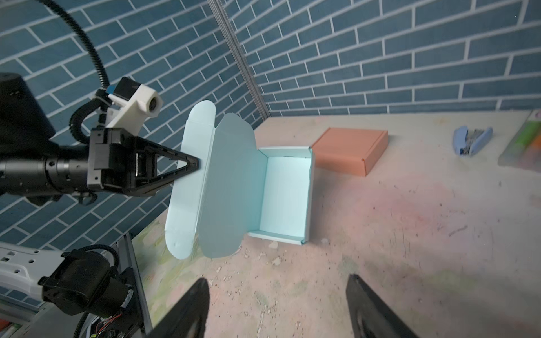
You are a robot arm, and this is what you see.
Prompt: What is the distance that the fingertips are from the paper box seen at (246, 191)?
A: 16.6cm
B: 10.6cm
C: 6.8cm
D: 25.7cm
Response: D

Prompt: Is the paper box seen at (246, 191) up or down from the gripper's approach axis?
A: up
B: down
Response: B

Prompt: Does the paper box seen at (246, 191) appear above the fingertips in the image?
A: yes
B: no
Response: A

